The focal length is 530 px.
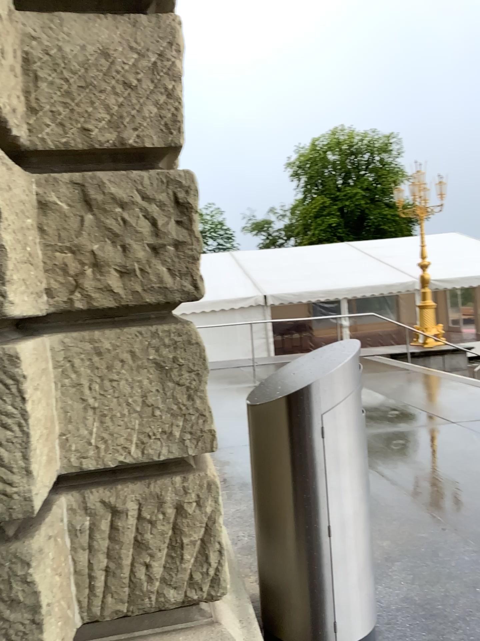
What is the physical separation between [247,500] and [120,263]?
9.49ft

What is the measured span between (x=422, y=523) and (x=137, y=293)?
257 centimetres

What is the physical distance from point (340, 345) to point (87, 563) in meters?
1.24

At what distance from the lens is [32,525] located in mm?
1407

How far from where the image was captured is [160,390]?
1.77 metres

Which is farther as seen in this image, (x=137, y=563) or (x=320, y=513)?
(x=320, y=513)

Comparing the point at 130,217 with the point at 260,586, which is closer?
the point at 130,217

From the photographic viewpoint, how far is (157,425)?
1763mm

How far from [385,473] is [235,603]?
7.98 ft

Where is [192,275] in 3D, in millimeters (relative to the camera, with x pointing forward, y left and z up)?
(1773, 161, 143)

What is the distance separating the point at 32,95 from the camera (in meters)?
1.68

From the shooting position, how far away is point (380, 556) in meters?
2.98

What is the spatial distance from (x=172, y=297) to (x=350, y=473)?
1.02 meters

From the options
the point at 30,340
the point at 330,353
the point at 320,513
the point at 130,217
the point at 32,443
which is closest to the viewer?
the point at 32,443

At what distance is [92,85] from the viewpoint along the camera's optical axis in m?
1.69

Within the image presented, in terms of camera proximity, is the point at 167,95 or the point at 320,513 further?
the point at 320,513

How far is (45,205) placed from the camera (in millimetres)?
1693

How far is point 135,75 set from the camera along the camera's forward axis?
1.70 m

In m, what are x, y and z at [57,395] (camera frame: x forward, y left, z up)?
(1.69, 0.58, -0.24)

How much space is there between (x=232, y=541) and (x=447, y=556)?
1263 millimetres

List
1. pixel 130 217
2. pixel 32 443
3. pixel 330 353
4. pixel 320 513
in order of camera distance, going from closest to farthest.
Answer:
pixel 32 443, pixel 130 217, pixel 320 513, pixel 330 353

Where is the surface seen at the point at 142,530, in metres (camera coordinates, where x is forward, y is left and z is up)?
(1.76, 0.32, -0.70)

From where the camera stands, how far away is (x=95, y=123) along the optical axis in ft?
5.55
